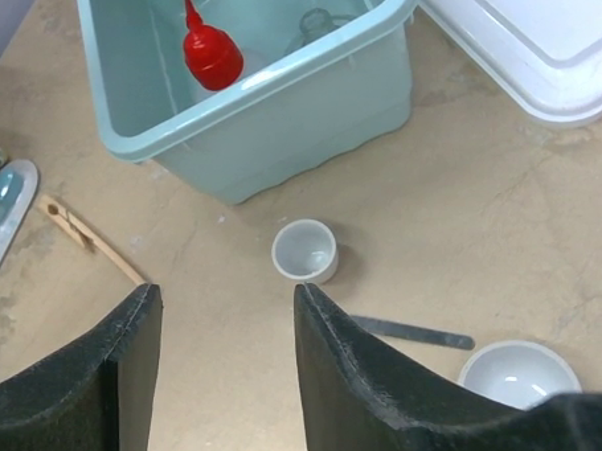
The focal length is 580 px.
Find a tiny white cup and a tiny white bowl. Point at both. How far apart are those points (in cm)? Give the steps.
Tiny white cup: at (306, 253), depth ~ 41.7 cm
Tiny white bowl: at (516, 372), depth ~ 33.5 cm
Difference in the image plane ~ 13.2 cm
Depth difference = 41.7 - 33.5 = 8.2 cm
Straight-line distance = sqrt(difference in the image plane**2 + depth difference**2) = sqrt(13.2**2 + 8.2**2) = 15.5 cm
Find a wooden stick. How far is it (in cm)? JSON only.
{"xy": [80, 233], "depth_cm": 53.2}
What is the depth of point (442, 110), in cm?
43.4
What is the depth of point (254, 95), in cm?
33.3
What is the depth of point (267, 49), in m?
0.53
